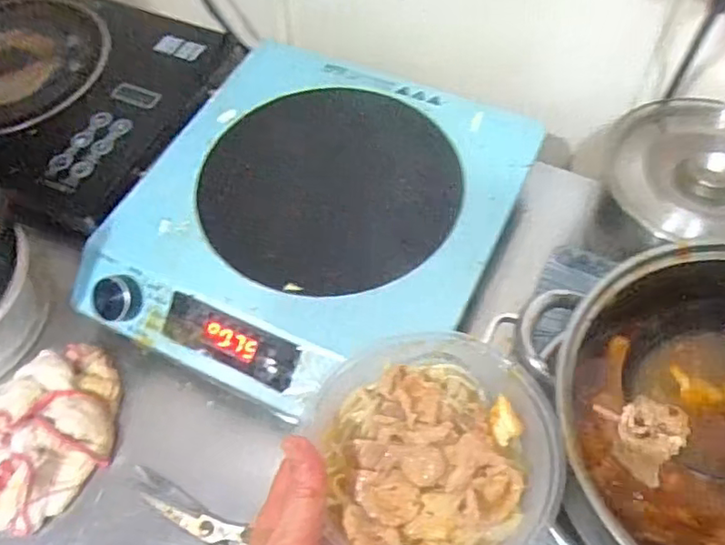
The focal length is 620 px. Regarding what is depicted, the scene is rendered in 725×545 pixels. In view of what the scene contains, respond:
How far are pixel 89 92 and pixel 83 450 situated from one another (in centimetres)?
37.2

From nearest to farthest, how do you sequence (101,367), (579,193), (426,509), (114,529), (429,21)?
(426,509)
(114,529)
(101,367)
(579,193)
(429,21)

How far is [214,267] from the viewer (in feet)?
1.771

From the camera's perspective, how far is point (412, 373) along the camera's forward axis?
1.241ft

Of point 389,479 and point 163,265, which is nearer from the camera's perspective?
point 389,479

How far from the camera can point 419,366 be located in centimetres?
38.4

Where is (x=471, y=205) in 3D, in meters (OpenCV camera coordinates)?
(0.097, -0.060, 0.558)

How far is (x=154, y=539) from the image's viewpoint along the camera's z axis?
483 millimetres

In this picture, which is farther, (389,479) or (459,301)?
(459,301)

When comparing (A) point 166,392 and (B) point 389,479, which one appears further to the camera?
(A) point 166,392

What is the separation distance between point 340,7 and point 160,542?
614mm

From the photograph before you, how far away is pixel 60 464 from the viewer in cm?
49.5

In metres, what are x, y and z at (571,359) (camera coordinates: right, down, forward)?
(0.126, 0.053, 0.376)

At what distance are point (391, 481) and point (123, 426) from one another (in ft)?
0.926

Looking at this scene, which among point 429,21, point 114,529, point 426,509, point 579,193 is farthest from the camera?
point 429,21

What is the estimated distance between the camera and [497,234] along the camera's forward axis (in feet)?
1.777

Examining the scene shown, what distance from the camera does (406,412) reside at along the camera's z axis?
367mm

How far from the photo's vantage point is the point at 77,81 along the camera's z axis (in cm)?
66.2

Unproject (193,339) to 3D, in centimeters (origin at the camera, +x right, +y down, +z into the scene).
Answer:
(-14.4, 5.8, 52.7)

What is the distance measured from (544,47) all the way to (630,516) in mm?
541

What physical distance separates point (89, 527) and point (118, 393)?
0.358 feet

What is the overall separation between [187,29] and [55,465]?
0.487 meters

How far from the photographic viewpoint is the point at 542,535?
42.8cm
